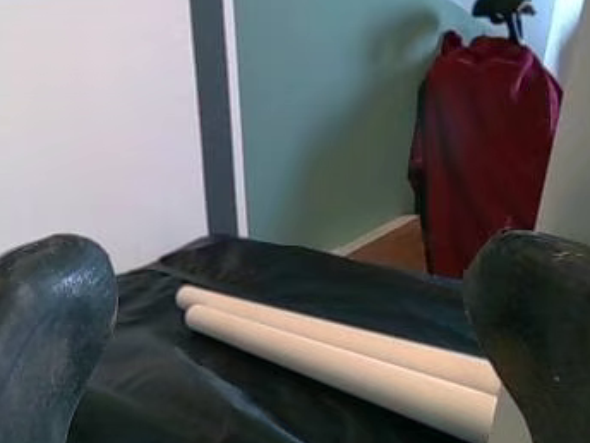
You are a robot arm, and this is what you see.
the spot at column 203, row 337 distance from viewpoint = 0.775 metres
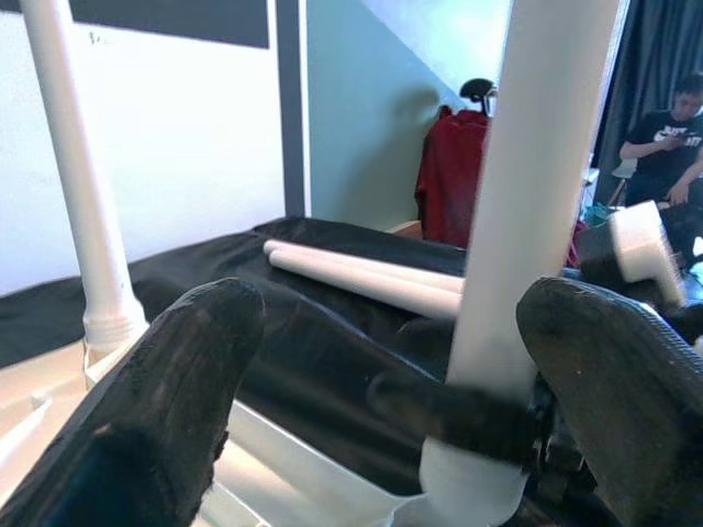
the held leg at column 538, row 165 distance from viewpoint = 0.163 metres
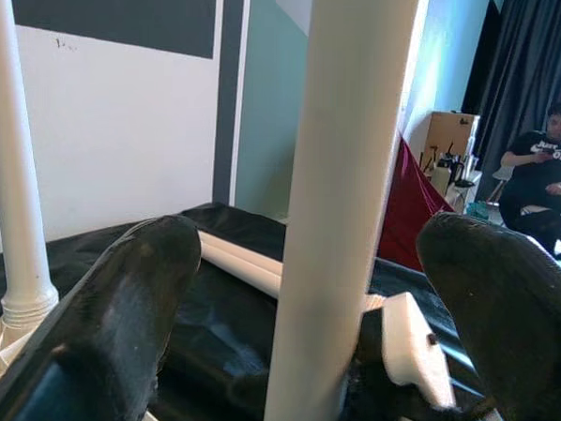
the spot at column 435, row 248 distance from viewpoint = 0.092 metres
